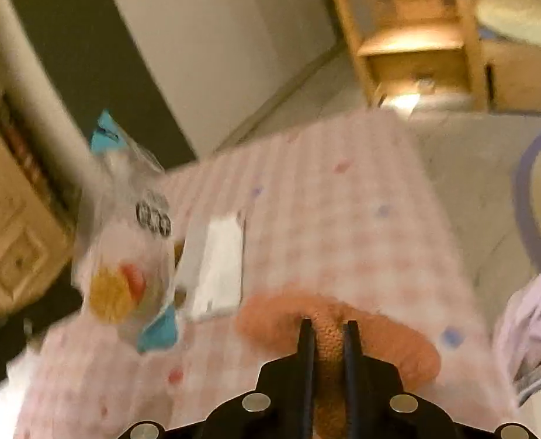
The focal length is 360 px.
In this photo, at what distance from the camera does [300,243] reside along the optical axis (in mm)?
309

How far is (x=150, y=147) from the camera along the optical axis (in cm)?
130.2

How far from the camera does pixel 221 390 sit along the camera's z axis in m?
0.23

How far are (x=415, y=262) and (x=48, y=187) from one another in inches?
60.30

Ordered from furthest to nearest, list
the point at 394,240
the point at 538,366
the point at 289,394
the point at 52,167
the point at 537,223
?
the point at 52,167 > the point at 537,223 > the point at 538,366 > the point at 394,240 > the point at 289,394

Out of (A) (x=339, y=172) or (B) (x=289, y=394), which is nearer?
(B) (x=289, y=394)

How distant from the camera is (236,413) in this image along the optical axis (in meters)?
0.07

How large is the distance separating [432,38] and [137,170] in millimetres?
1285

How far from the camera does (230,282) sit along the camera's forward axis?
299 mm

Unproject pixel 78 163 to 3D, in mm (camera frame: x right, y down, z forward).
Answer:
(-733, -220, 1220)

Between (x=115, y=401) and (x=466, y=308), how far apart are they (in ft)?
0.94

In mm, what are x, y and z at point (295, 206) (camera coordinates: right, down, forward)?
(25, -12, 353)

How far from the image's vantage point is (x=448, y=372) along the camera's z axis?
17.9 cm

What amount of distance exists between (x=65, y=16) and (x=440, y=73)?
139.3cm

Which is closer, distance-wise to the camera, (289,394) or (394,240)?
(289,394)

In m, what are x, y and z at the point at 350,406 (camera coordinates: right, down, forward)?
(0.018, 0.044, 0.076)

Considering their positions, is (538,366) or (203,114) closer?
(538,366)

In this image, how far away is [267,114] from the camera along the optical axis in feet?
5.99

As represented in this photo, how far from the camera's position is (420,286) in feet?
0.76

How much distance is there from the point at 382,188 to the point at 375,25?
1.44 m

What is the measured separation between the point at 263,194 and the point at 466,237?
577 millimetres

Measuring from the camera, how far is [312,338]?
0.343ft

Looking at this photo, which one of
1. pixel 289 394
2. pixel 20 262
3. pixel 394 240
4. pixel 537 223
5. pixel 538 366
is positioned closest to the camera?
pixel 289 394
